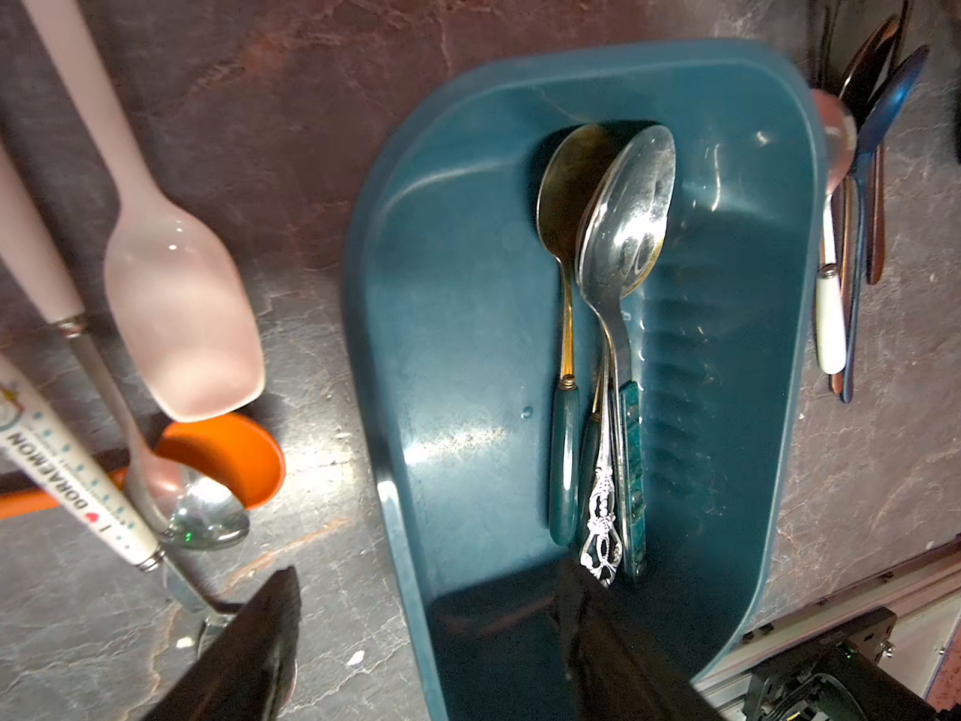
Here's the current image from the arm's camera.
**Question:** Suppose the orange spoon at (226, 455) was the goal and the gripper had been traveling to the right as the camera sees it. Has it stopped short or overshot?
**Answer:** Overshot

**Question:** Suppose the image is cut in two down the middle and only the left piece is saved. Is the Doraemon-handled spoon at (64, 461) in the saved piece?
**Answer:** Yes

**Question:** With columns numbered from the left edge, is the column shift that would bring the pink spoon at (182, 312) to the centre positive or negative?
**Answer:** Positive

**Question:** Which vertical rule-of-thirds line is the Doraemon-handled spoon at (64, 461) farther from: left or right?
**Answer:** Right

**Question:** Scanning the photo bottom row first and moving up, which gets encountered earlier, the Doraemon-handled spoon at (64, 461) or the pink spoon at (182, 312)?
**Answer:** The Doraemon-handled spoon

